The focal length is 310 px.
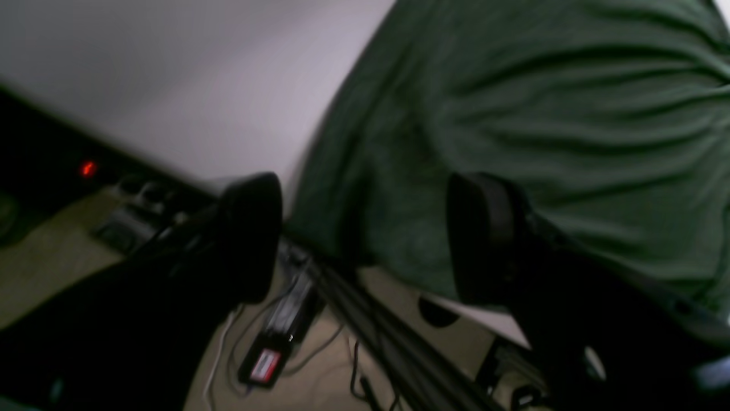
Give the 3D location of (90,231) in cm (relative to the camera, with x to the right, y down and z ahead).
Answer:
(-62.5, 5.1, 68.3)

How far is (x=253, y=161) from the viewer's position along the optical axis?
0.12 meters

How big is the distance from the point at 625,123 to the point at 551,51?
89mm

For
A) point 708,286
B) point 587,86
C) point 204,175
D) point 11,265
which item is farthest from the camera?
point 11,265

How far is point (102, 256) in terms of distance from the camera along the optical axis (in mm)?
697

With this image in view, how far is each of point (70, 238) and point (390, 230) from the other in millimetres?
850

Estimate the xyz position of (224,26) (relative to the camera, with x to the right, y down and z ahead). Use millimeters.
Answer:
(-55, -68, 115)

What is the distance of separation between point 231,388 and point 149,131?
3.098ft

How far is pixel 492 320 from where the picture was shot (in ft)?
0.61

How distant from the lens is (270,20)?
12.2 cm

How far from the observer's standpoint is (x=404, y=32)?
0.15 metres

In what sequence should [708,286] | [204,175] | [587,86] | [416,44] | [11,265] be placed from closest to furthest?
1. [204,175]
2. [416,44]
3. [587,86]
4. [708,286]
5. [11,265]

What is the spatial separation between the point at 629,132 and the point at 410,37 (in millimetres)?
188

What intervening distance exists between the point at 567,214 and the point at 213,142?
0.21 meters

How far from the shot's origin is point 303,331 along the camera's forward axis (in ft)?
2.78

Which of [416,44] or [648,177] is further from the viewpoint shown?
[648,177]

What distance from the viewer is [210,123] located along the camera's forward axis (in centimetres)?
11.6

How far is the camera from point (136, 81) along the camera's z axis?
0.11 m

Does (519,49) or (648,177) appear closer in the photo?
(519,49)

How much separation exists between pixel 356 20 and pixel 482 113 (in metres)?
0.08

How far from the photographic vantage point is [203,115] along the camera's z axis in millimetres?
115

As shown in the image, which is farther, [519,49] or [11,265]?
[11,265]

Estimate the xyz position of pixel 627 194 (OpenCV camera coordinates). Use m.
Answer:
(0.194, -0.011, 0.232)
